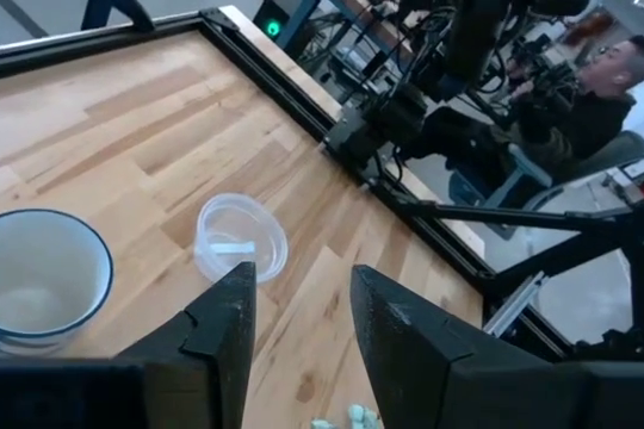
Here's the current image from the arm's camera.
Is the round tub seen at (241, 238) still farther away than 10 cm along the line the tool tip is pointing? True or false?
true
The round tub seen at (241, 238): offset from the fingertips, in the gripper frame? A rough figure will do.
Move the gripper 5 cm to the left, 13 cm down and 34 cm forward.
